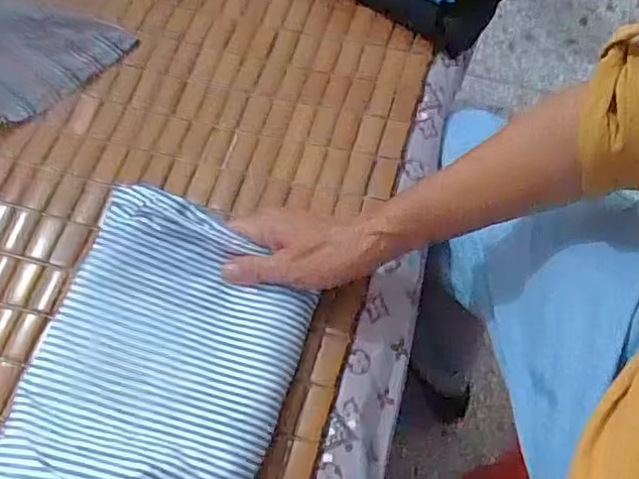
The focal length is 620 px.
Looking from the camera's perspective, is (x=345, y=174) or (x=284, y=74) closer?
(x=345, y=174)

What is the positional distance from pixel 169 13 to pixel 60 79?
5.05 inches

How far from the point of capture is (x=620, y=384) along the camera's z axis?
0.359 metres

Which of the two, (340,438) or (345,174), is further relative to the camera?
(345,174)

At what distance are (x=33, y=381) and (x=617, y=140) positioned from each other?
0.393 m

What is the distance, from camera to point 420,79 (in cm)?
58.2

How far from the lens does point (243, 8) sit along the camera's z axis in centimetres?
63.9

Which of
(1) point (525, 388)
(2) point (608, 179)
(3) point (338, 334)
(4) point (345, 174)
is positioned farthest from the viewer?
(4) point (345, 174)

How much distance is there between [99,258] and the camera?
44.2 centimetres

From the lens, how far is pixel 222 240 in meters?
0.459

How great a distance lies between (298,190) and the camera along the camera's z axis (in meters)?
0.545

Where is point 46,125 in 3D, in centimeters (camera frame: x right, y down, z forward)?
(-24.1, -10.0, 58.9)

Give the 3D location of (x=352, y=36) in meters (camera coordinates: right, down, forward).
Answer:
(0.035, -0.197, 0.611)

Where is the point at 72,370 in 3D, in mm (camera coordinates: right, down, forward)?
(-159, 86, 418)

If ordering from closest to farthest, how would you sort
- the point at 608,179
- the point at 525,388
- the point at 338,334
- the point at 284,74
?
the point at 608,179 → the point at 525,388 → the point at 338,334 → the point at 284,74

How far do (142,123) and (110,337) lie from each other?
0.230 metres

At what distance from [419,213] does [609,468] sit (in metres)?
0.199

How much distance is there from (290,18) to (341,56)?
0.072 m

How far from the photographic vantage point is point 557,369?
1.364 ft

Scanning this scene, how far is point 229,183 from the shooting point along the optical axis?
55.4cm

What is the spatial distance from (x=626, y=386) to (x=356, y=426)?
0.198 meters

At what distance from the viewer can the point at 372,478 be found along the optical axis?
454mm

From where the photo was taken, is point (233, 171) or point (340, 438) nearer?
point (340, 438)
